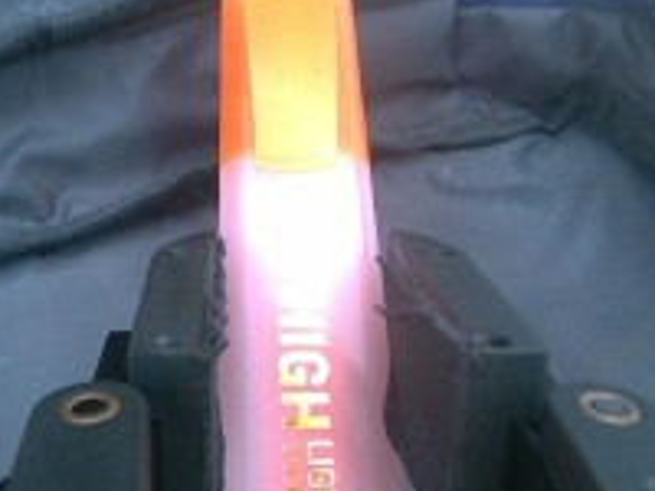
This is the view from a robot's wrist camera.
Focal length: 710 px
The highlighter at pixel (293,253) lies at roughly 3.5 inches from the camera.
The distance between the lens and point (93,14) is 5.6 inches.
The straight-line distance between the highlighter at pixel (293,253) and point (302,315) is 0.3 inches.
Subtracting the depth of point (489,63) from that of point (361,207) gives -3.1 inches.
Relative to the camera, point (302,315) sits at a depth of 3.3 inches.
